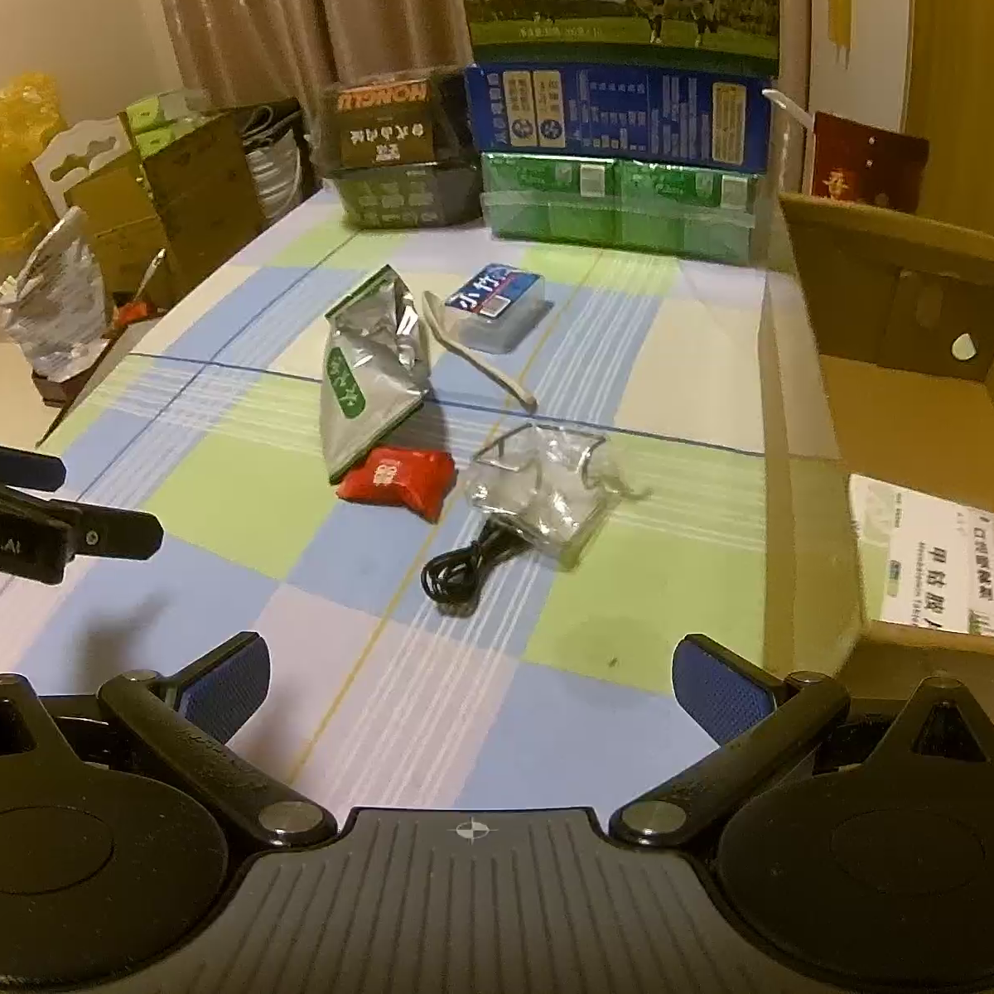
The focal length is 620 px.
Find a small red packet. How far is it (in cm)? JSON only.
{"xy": [399, 477], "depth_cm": 35.9}
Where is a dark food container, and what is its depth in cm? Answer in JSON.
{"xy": [392, 164], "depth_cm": 56.8}
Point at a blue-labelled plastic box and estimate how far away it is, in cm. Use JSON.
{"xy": [496, 307], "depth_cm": 44.9}
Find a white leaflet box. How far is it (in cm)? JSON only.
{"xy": [928, 555], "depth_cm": 22.3}
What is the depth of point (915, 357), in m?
0.374
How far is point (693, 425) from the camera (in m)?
0.382
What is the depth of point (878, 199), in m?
0.379
